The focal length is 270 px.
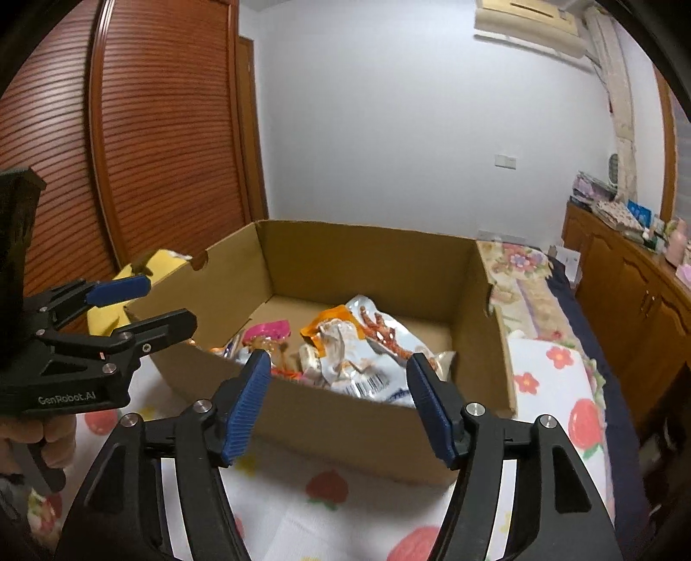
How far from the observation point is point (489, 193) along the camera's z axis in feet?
5.43

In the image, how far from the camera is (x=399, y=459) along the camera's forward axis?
144 millimetres

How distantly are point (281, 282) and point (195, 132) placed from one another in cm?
86.6

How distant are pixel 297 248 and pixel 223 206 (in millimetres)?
890

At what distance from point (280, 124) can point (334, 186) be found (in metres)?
0.71

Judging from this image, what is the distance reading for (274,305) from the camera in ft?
1.31

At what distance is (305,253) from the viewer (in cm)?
36.4

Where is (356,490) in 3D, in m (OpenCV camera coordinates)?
(0.014, 0.165, 0.167)

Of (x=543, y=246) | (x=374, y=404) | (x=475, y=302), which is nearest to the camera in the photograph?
(x=374, y=404)

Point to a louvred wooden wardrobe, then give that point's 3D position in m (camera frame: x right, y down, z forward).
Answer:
(164, 130), at (-0.615, -0.551, 0.670)

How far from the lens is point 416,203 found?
1.90m

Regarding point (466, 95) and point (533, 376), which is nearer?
point (533, 376)

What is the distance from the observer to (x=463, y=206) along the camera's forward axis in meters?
1.78

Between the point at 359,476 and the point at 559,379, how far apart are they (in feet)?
0.85

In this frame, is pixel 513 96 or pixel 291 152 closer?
pixel 513 96

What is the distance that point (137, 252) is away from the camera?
0.68 m

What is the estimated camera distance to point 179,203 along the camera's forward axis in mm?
829

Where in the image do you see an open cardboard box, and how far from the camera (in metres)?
(346, 414), 0.127 metres

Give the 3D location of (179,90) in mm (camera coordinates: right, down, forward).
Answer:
(-597, -730, 658)
